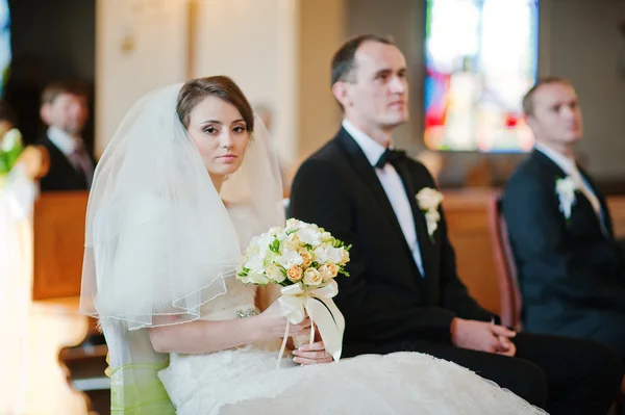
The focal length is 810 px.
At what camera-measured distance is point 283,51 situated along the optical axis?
7.82 m

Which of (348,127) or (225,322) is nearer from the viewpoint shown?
(225,322)

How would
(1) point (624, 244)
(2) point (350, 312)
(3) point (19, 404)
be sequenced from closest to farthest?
(2) point (350, 312)
(3) point (19, 404)
(1) point (624, 244)

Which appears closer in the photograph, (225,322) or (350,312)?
(225,322)

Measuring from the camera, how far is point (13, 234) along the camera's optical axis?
378cm

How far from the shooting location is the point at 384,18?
349 inches

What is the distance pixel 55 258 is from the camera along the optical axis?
389 centimetres

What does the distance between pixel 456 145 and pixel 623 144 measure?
8.12ft

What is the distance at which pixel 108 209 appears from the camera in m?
2.38

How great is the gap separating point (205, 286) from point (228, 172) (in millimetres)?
398

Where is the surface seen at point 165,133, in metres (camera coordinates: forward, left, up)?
(2.49, 0.45, 0.23)

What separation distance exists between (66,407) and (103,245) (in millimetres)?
1276

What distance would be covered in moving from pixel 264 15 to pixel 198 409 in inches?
240

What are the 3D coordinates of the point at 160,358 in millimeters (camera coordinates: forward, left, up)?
(2508, 469, -467)

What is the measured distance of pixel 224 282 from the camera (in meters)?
2.39

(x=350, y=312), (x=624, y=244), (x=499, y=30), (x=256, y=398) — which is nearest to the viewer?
(x=256, y=398)

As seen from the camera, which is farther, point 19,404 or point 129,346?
point 19,404

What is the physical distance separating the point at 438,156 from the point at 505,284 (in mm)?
5529

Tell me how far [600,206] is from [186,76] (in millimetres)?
4824

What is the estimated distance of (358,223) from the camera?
9.77ft

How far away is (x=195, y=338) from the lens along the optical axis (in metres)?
2.36

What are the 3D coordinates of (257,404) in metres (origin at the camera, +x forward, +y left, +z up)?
(2.10, 0.14, -0.51)

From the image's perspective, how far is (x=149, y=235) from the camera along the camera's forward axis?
2.33 meters
